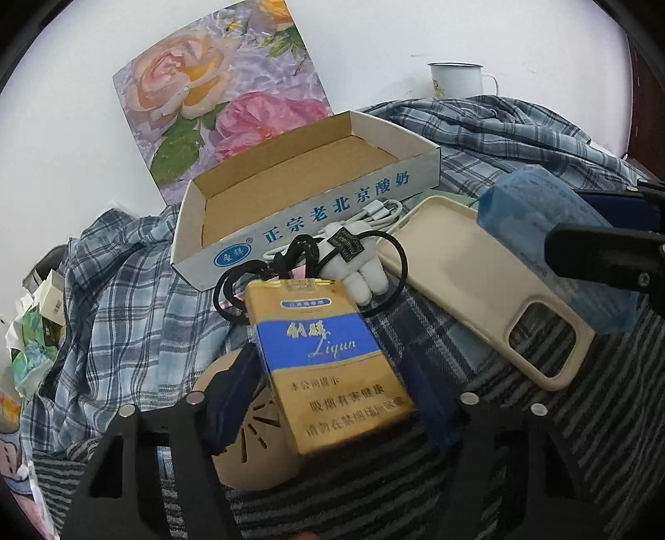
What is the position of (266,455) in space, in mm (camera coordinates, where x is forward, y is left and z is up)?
(91, 29, -77)

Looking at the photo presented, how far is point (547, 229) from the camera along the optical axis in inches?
2.45

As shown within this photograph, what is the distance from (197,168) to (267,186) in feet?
0.47

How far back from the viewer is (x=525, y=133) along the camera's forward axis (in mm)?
203

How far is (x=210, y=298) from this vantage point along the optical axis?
0.643ft

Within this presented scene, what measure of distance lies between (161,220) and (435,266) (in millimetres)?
340

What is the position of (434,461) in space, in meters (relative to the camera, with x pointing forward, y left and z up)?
(0.078, -0.041, -0.073)

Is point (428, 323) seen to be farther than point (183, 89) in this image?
No

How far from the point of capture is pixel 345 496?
76mm

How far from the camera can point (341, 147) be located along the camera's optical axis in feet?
0.99

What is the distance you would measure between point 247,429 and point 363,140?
0.34 metres

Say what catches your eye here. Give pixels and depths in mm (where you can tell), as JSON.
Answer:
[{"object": "round tan slotted disc", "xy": [249, 432], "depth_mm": 103}, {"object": "cream phone case", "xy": [477, 286], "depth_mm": 127}, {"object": "white coiled cable", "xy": [374, 216]}, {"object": "blue plaid cloth", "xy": [124, 299], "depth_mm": 214}, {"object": "gold-and-blue cigarette pack", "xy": [326, 361], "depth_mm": 102}, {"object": "blue plastic-wrapped packet", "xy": [540, 216], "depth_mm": 63}]

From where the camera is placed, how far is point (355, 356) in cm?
10.7

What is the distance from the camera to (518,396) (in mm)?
82

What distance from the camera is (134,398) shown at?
0.474 ft

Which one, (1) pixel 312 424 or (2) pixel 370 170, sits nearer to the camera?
(1) pixel 312 424

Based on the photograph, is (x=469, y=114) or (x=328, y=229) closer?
(x=328, y=229)

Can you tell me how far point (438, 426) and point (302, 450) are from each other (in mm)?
46
